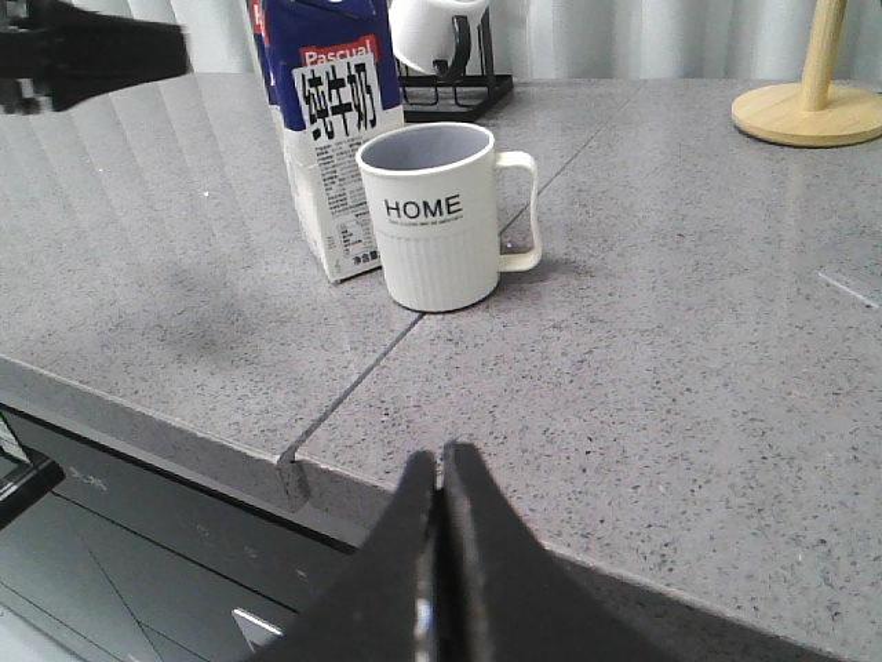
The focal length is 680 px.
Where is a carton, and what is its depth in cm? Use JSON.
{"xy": [328, 75], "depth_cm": 40.1}
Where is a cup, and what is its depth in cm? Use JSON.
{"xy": [427, 173], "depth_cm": 36.5}
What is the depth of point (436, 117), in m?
0.738
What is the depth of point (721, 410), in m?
0.324
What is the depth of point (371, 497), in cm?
32.4
